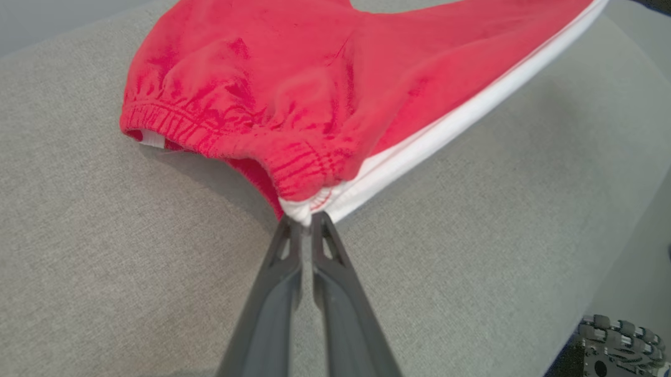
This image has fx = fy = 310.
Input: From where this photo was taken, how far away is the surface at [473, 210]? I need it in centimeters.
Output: Roughly 26.4 cm.
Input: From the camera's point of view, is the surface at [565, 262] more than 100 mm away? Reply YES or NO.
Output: YES.
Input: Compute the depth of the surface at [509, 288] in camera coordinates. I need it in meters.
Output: Roughly 0.252 m.
